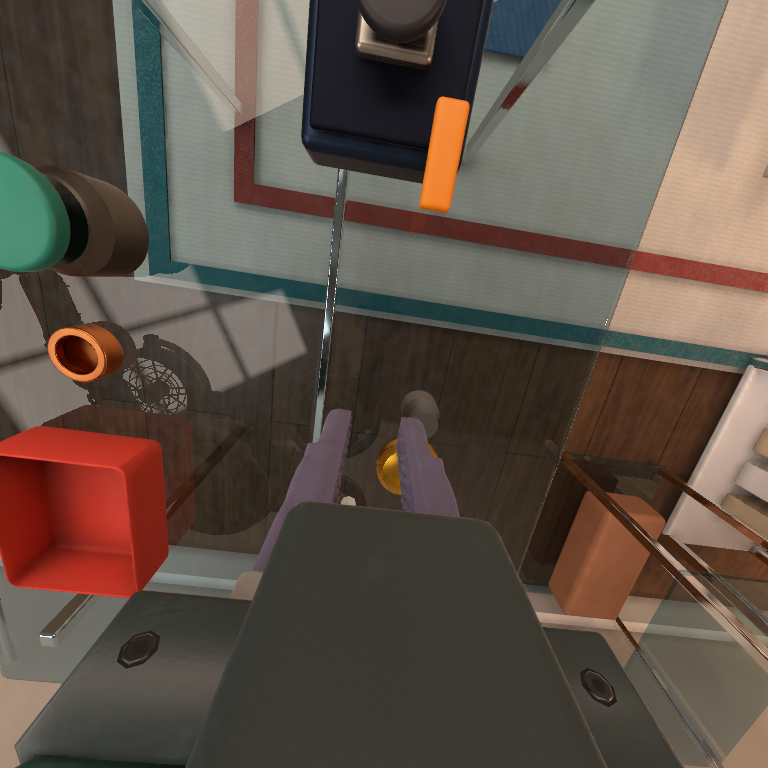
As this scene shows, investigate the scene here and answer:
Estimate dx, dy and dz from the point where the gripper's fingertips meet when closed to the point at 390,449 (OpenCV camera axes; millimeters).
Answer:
(12, 45, 171)

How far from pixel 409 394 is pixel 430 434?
5.0cm

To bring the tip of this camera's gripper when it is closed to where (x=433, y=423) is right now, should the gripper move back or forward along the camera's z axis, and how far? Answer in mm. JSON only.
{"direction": "forward", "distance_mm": 125}

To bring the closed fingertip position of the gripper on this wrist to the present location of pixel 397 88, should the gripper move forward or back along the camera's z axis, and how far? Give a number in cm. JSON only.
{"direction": "forward", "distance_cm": 4.3}

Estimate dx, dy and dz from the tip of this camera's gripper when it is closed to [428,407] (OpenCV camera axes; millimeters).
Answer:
(46, -1, 134)

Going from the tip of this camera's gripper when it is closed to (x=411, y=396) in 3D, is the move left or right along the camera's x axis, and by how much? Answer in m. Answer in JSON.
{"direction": "right", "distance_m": 0.032}

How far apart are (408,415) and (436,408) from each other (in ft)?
0.093

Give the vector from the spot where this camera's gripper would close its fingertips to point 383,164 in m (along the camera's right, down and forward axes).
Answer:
(0.004, -0.181, 0.069)

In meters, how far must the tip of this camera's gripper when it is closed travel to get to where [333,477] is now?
0.061

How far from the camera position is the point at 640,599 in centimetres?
138.5

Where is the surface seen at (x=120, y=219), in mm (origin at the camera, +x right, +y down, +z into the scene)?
(-204, -127, 252)

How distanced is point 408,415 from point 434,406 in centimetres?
2.7

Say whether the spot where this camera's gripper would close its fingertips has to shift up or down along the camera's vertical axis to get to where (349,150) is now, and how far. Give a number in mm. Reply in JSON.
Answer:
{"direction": "up", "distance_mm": 186}

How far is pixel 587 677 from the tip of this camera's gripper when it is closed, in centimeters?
12.4

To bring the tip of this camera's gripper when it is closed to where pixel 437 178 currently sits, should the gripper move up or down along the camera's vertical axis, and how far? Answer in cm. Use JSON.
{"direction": "up", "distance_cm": 15.2}

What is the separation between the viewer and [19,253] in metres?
0.209

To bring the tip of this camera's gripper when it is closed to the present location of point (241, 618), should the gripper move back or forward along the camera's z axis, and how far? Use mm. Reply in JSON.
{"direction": "back", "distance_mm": 115}

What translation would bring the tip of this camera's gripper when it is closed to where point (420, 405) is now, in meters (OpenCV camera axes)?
(0.039, -0.003, 0.134)

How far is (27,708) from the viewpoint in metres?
0.830

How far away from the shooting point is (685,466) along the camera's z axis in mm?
1197
